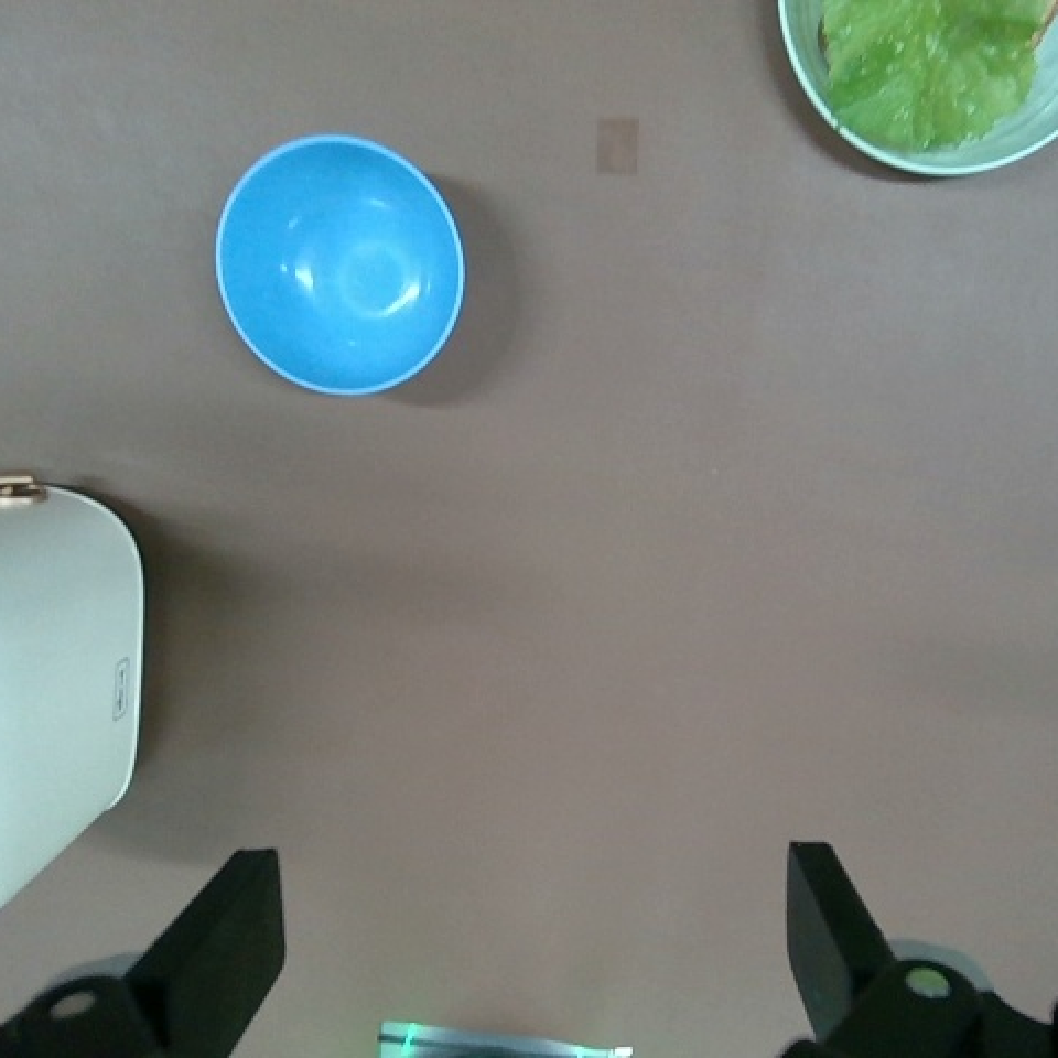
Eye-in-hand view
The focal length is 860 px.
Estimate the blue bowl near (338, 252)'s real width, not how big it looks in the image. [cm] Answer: The blue bowl near (338, 252): about 13.4 centimeters.
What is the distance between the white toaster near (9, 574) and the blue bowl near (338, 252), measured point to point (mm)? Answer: Roughly 249 millimeters.
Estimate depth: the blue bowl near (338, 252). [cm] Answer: About 49.7 centimeters from the camera.
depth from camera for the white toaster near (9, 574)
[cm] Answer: Maybe 44.2 centimeters.
